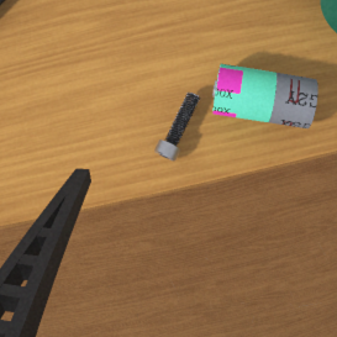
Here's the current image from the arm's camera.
What distance separates the bolt located at (178, 128) from the camera? Tell me briefly. -> The camera is 22.8 cm from the bolt located at (178, 128).
Could you estimate how far the battery located at (264, 96) is from the camera? Tell me briefly. -> 20.9 cm, roughly.
Please tell me the depth of pixel (191, 178) as seen from the camera. Tell me briefly. -> Maybe 23.4 cm.
